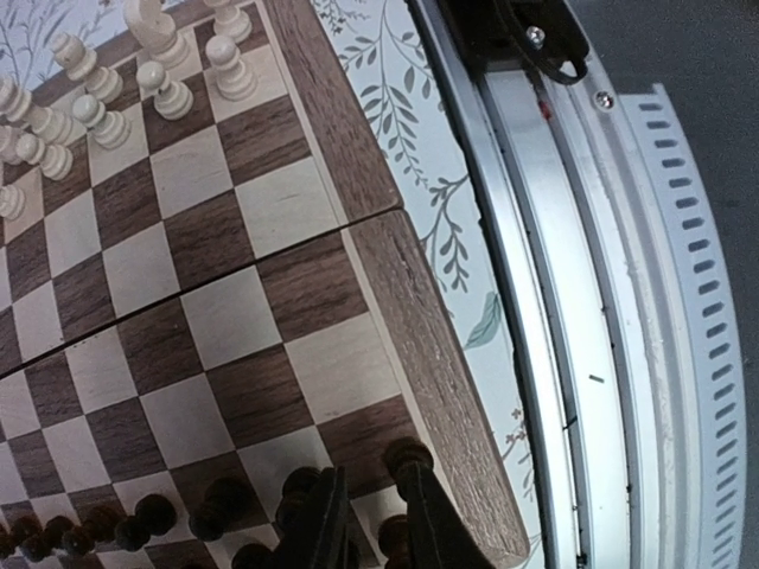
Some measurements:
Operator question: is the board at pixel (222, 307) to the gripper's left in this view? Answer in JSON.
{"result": true}
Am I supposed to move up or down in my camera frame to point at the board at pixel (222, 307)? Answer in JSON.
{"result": "up"}
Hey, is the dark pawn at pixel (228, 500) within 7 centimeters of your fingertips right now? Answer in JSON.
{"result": true}
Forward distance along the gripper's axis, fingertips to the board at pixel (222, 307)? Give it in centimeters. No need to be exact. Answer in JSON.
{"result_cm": 5}
